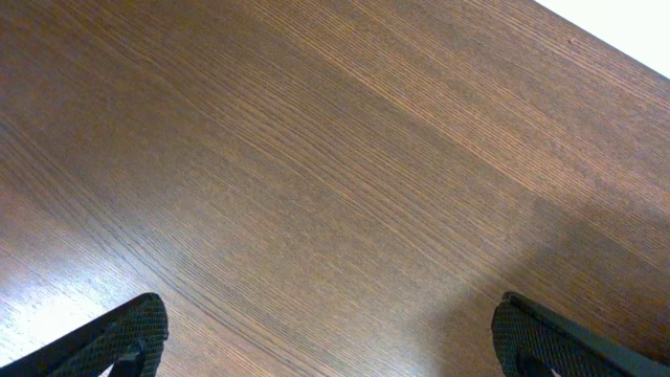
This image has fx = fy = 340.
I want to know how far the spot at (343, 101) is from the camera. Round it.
0.32 m
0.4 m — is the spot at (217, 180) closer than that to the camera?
Yes
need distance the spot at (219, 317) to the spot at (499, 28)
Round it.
0.38 m
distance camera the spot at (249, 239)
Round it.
0.32 m
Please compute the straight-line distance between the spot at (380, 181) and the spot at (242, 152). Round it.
0.13 m
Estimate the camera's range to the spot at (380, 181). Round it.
0.32 m
